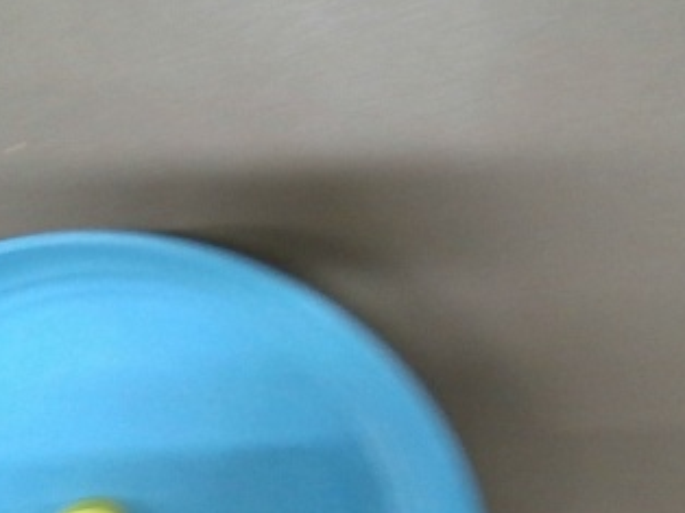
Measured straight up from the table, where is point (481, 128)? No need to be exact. around 0 cm
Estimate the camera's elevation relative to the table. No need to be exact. around 22 cm
